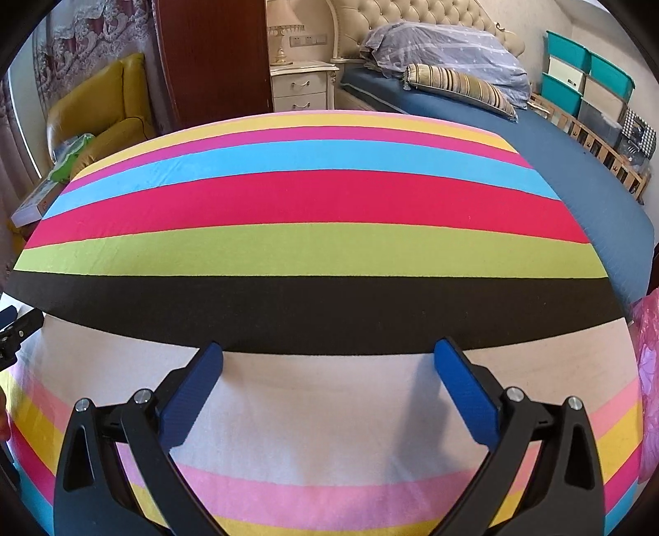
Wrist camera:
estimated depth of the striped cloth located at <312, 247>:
15 cm.
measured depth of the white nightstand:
117 cm.
